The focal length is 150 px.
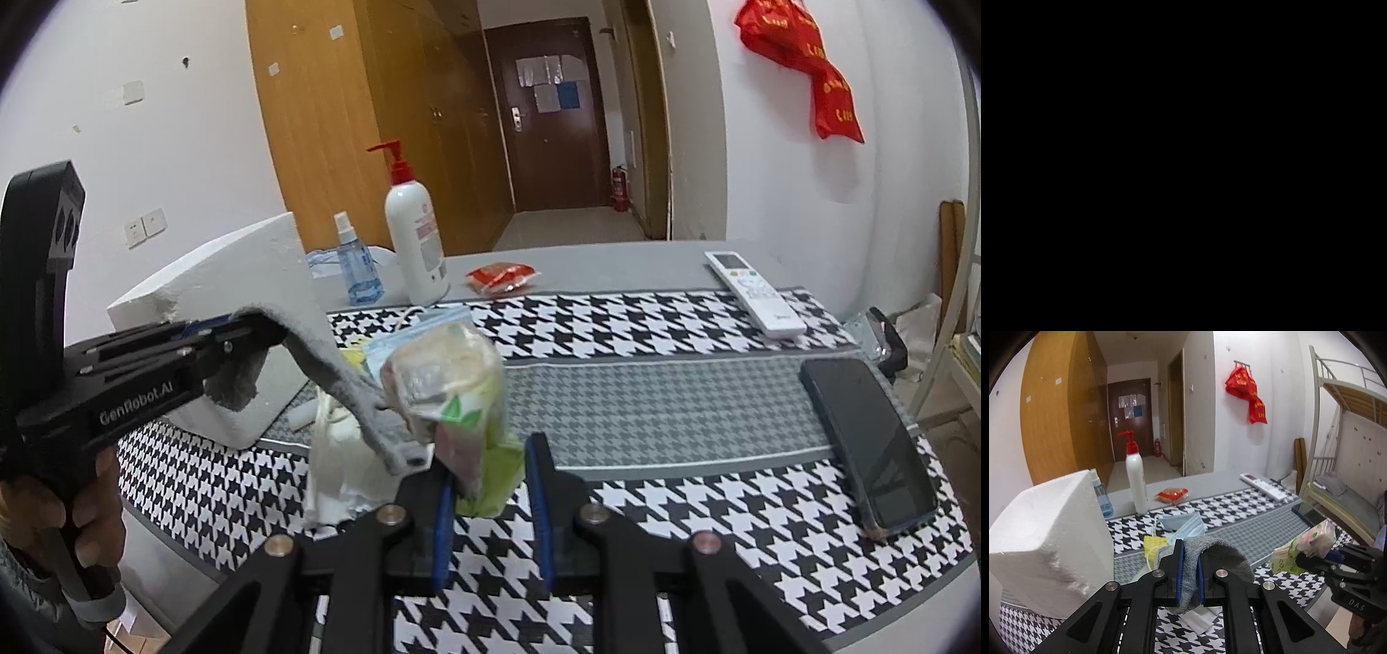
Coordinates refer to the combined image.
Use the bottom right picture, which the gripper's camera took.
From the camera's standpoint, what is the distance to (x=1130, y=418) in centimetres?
303.3

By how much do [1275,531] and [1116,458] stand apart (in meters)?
3.84

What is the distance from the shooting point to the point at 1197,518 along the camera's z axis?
0.899 ft

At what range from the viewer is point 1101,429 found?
2.13m

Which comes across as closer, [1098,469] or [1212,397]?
[1212,397]

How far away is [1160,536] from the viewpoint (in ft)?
1.00

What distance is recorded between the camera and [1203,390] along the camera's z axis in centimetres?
122.3

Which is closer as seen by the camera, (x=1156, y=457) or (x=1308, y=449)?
(x=1308, y=449)

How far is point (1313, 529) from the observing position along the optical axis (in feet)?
0.37

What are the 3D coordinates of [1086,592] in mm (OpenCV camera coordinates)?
(-105, 91, 112)

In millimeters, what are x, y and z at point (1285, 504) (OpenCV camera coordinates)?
(287, 1, 394)

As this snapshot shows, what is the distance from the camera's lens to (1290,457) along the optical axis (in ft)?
5.89

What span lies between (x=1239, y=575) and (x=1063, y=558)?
16.1 cm

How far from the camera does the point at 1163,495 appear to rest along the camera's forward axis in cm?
41.0

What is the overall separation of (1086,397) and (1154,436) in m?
2.34

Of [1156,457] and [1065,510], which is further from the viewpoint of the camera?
[1156,457]

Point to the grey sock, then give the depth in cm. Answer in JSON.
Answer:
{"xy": [1191, 563], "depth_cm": 9.4}

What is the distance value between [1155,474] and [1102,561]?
8.329 feet
